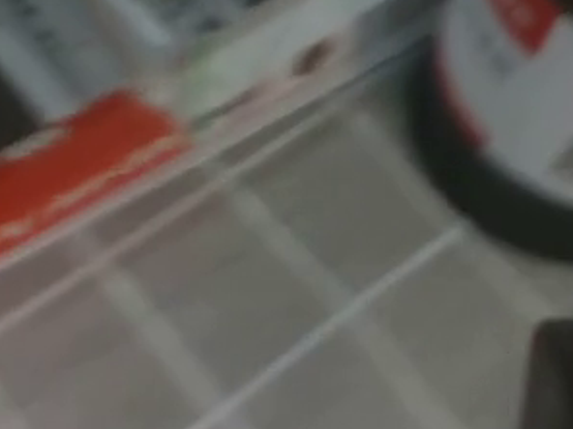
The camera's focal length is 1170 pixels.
**Question:** Find the depth of the spot at x=78, y=223. (in inches)
**Answer:** 11.1 inches.

**Question:** How far is the spot at x=49, y=230 from where the picture was taken, in inches?
**Answer:** 10.9 inches.

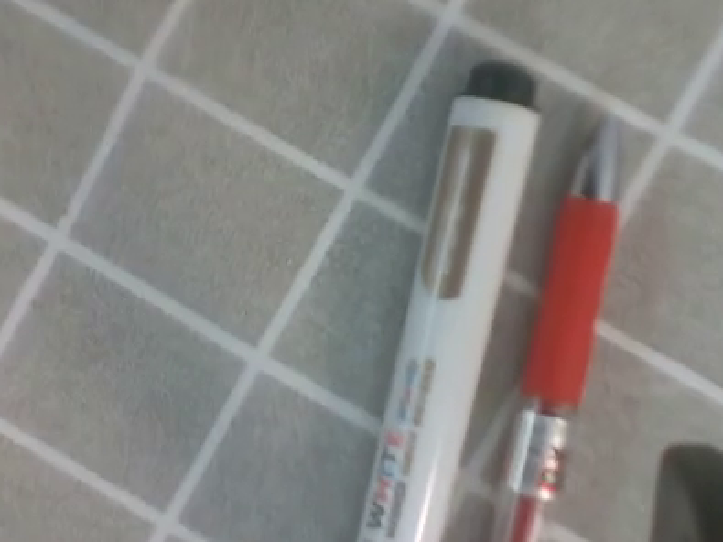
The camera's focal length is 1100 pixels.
**Question:** Find the depth of the spot at x=324, y=537. (in inches)
**Answer:** 8.7 inches.

**Question:** How far is the spot at x=70, y=17 from where the picture was taken, in inches?
**Answer:** 8.8 inches.

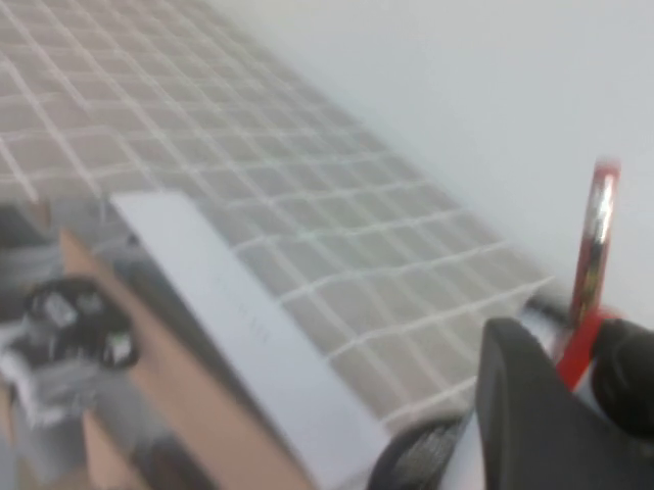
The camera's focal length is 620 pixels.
**Question:** Find the depth of the spot at x=40, y=184. (in inches)
**Answer:** 14.6 inches.

**Question:** How far is the spot at x=261, y=217 from where the picture was taken, in inches?
**Answer:** 16.6 inches.

